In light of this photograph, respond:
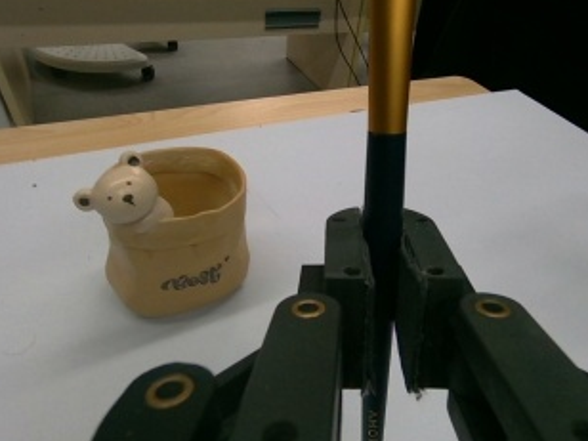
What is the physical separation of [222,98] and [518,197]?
1.503 m

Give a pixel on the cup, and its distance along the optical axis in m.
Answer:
(176, 239), 0.219 m

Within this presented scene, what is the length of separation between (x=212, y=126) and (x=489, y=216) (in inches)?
11.88

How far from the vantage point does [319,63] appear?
181.4cm

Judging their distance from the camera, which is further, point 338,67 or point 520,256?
point 338,67

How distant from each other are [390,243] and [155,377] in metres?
0.053

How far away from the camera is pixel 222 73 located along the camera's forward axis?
1892 mm

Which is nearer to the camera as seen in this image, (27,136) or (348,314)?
(348,314)

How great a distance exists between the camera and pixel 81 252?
11.56 inches

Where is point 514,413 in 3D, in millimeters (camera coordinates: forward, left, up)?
(50, -28, -25)

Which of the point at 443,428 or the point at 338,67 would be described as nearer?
the point at 443,428

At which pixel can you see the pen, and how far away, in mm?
[390,84], 78 mm

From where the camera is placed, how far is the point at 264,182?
365mm

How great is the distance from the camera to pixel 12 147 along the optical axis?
408mm

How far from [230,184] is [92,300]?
0.110m

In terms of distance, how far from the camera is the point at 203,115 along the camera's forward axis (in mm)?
479

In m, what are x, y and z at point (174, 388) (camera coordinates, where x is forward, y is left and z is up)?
(0.062, 0.017, -0.025)

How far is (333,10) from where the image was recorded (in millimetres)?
1474

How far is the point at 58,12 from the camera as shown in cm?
117.4
